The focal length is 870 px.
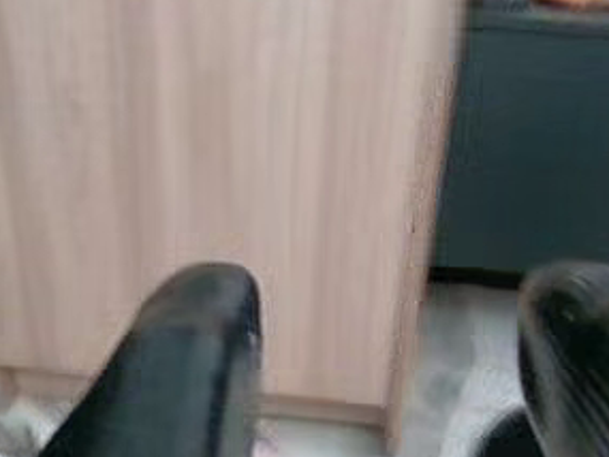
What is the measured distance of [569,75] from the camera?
1.00 metres

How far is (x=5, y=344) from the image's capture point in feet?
3.61

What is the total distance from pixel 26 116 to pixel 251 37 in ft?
0.86

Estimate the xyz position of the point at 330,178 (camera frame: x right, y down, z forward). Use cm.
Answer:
(2.6, -5.2, 93.3)

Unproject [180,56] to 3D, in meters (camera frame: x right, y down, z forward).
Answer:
(-0.125, -0.170, 0.888)

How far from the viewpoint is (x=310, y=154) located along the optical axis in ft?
3.03

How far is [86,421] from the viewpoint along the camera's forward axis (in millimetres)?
65

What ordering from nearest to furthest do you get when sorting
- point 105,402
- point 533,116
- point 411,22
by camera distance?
1. point 105,402
2. point 411,22
3. point 533,116

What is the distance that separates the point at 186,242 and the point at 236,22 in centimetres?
25.8

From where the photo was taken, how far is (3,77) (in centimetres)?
92.1

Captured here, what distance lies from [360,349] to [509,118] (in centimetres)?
32.0

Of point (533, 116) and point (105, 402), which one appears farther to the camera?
point (533, 116)

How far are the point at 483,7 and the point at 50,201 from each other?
0.53 metres

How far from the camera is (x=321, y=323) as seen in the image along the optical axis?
3.362ft

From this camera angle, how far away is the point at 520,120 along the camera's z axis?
3.387 ft

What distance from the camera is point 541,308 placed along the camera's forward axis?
0.301ft

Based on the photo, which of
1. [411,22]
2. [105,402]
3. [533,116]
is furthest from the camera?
[533,116]

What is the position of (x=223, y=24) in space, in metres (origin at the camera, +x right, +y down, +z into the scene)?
(-0.080, -0.196, 0.868)

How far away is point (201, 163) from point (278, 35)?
0.16 m

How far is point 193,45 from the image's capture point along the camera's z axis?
88.2cm

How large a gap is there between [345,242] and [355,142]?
0.390 ft
